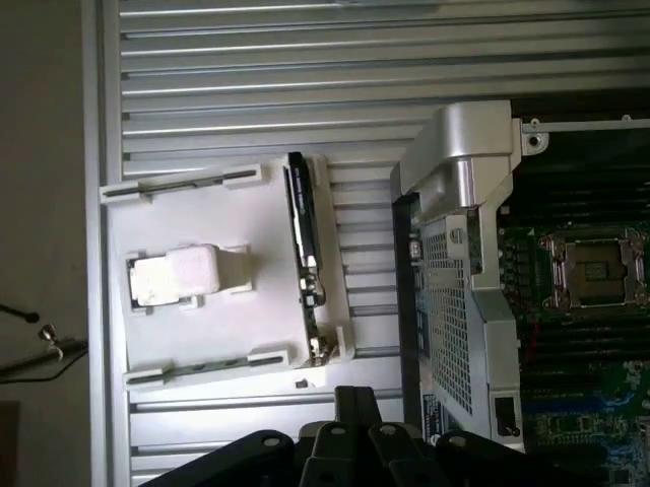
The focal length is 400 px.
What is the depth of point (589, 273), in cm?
36.1
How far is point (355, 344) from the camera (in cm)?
37.9
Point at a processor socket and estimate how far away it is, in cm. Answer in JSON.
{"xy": [599, 271], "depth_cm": 36.1}
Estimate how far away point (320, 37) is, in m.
0.388
